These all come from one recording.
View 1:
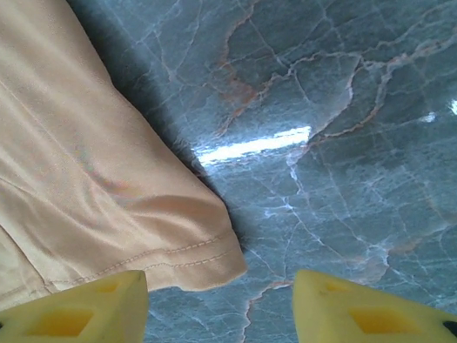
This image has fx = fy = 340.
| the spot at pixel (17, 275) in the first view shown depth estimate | 0.197 metres |
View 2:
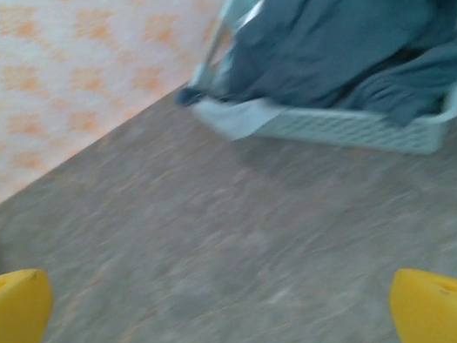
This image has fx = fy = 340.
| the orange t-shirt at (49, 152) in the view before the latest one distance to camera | 0.136 metres |
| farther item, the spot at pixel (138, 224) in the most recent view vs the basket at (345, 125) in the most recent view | the spot at pixel (138, 224) in the most recent view |
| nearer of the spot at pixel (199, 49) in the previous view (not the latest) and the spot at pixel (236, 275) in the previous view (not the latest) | the spot at pixel (199, 49) in the previous view (not the latest) |
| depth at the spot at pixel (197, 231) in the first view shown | 0.137 metres |
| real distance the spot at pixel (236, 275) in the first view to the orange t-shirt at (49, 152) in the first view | 0.094 metres |
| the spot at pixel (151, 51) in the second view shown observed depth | 0.518 metres |
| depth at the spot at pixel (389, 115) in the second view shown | 0.300 metres |
